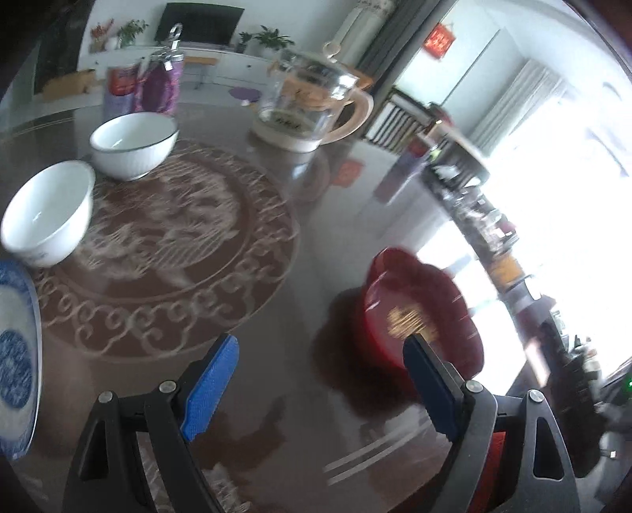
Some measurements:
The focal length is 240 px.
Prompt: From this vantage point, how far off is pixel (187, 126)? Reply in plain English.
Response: The camera is 32.8 centimetres from pixel (187, 126).

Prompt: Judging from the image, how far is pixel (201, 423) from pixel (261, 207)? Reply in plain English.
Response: They're about 26.1 centimetres apart.

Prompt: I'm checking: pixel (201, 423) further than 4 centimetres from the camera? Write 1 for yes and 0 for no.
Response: 1

